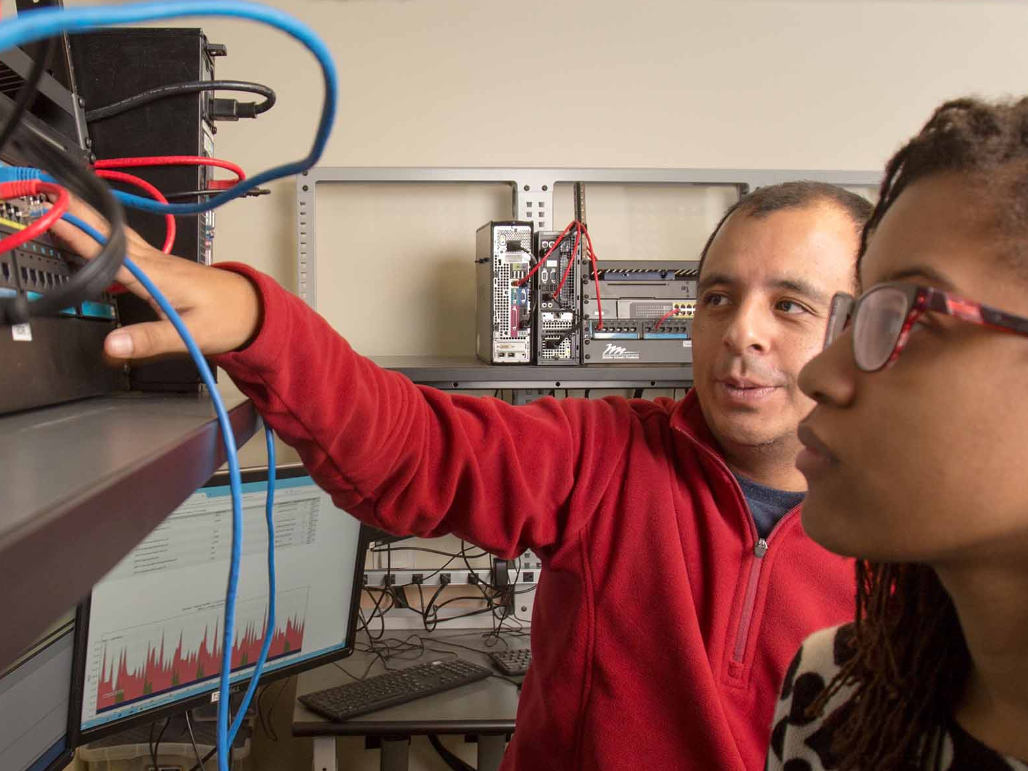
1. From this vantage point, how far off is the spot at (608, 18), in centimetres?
The camera is 207.2 cm from the spot at (608, 18).
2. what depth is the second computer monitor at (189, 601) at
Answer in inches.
About 56.1 in from the camera.
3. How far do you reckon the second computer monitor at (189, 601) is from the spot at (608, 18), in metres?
Straight line: 1.365 m.
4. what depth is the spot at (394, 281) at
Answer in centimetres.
Roughly 209.0 cm.
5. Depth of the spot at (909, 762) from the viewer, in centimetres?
The camera is 85.1 cm from the spot at (909, 762).
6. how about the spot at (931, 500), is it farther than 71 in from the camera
no
